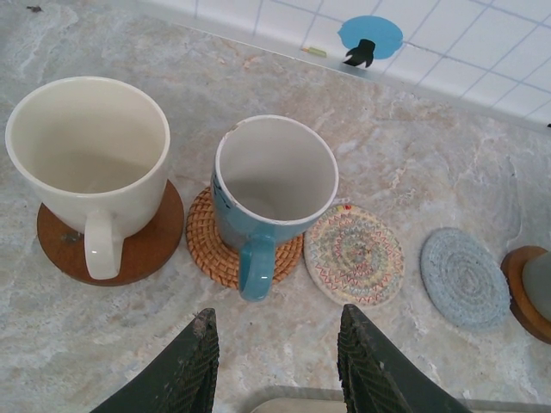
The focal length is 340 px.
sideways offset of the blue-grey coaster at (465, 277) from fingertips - 19.8cm right
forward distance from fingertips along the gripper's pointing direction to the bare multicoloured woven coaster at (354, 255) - 19.9cm
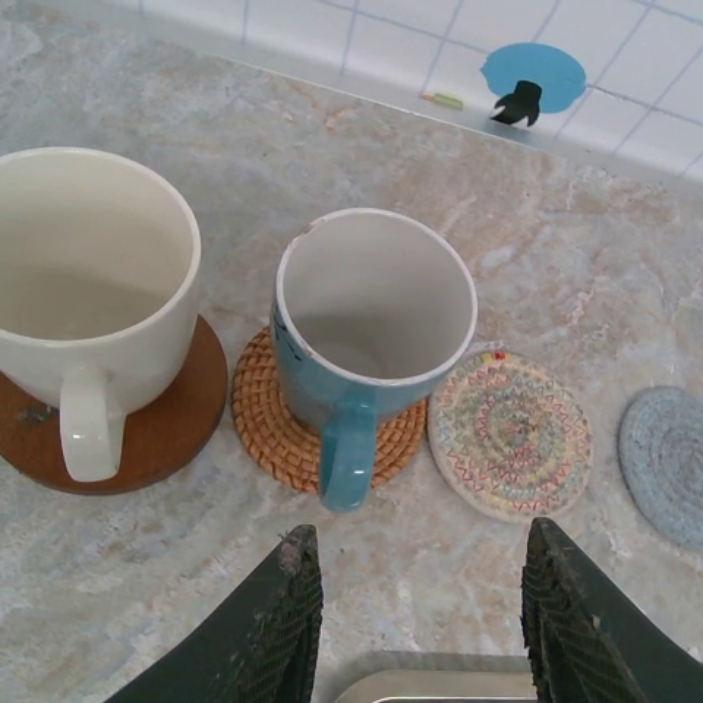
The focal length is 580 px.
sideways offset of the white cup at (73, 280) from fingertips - 15.5cm left
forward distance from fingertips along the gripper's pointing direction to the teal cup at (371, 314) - 20.3cm
